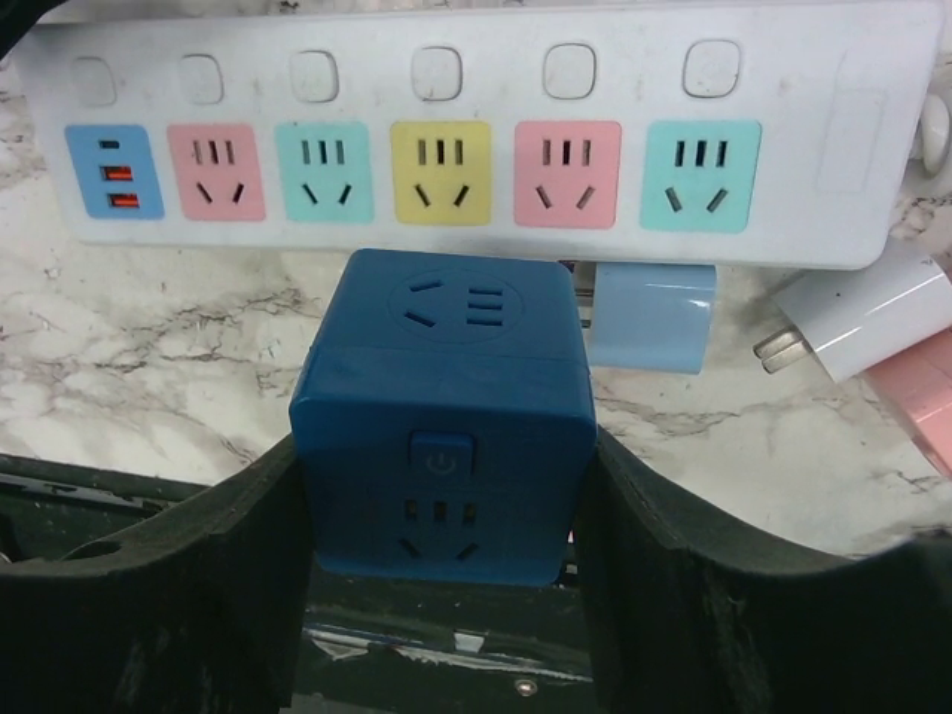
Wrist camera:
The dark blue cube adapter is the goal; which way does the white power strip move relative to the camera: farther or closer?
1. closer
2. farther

1

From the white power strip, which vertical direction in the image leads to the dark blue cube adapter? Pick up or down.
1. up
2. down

2

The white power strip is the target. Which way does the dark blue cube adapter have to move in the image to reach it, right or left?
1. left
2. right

2

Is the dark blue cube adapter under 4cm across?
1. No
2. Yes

1

